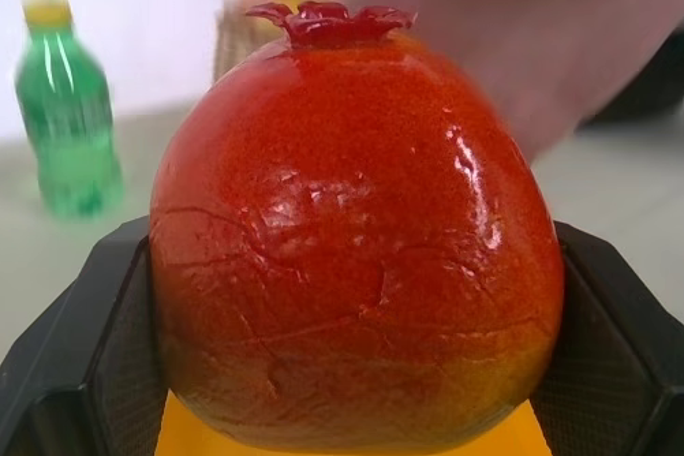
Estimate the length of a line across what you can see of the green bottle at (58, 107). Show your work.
Actual span ≈ 6.3 cm
Edge pixels: (22, 117), (108, 95)
Apparent span = √((108 - 22)² + (117 - 95)²) = 89 px
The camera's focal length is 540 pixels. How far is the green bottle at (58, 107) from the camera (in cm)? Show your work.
Depth = focal length · actual span / apparent span = 540 · 6.3 / 89 = 38.2 cm
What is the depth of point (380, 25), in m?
0.081
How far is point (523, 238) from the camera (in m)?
0.070
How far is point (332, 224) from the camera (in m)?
0.067
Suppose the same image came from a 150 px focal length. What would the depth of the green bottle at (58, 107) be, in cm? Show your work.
Depth = focal length · actual span / apparent span = 150 · 6.3 / 89 = 10.6 cm
